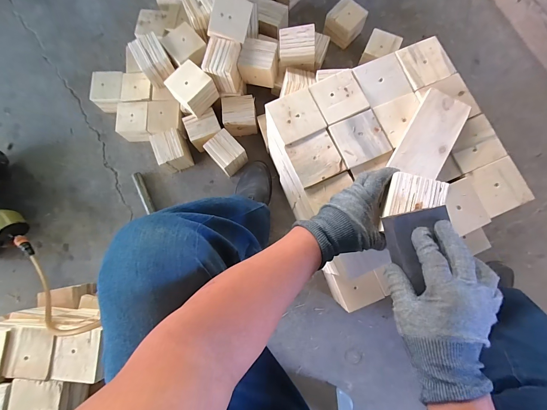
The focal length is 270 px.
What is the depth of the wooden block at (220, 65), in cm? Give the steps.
Opposite edges: (222, 38), (222, 95)
True size ≈ 15.4 cm
Size in the image = 95 - 38 = 57 px
Depth = focal length * true size / size in the image = 270 * 15.4 / 57 = 72.9 cm
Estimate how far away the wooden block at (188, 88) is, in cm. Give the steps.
Opposite edges: (174, 71), (209, 107)
True size ≈ 13.7 cm
Size in the image = sqrt((209 - 174)^2 + (107 - 71)^2) = 50 px
Depth = focal length * true size / size in the image = 270 * 13.7 / 50 = 74.0 cm
